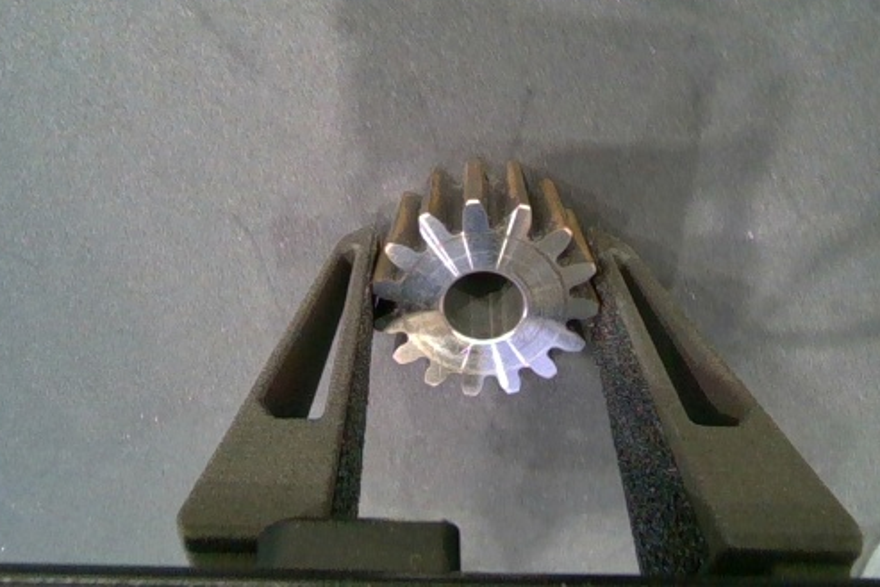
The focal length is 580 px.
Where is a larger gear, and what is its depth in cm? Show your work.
Pixel: (479, 289)
Edge pixels: (397, 306), (585, 249)
Apparent size = √((585 - 397)² + (306 - 249)²) = 196 px
Real size ≈ 3.6 cm
Depth = focal length · real size / apparent size = 580 · 3.6 / 196 = 10.7 cm
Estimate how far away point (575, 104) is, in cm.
11.4
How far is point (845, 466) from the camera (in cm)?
15.2
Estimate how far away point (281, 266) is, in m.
0.135
